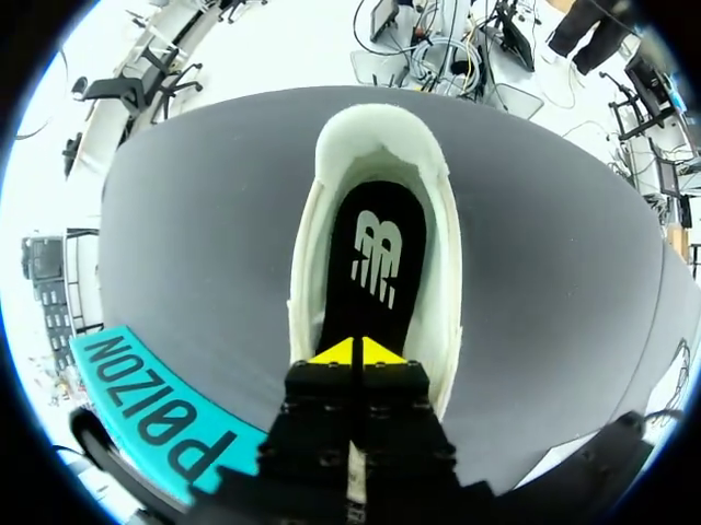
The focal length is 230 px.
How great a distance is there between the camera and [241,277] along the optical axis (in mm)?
207

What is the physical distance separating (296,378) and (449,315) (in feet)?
0.232

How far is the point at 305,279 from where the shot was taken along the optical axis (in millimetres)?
112

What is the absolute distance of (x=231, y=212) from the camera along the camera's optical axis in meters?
0.208

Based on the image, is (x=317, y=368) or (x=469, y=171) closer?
(x=317, y=368)

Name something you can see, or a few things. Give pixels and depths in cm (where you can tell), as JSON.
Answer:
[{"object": "padded white shoe", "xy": [382, 125]}, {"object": "smooth black insole", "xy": [378, 256], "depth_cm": 13.8}, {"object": "matte dark tabletop", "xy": [186, 241], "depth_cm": 22.3}]

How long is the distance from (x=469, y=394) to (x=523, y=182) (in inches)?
7.99

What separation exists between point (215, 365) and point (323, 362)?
227 mm

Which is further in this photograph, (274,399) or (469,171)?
(274,399)

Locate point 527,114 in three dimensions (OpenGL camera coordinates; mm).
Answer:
(684, 567, -579)

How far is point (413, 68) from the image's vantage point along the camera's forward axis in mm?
653

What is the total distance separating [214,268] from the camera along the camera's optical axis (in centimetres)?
21.4

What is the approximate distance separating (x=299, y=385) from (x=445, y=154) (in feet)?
0.627

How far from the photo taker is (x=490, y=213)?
0.543ft

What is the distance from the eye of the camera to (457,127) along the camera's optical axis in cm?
16.7

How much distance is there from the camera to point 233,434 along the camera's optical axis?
0.190 metres

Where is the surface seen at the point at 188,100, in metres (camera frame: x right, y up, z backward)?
(-1.318, 1.262, -1.150)
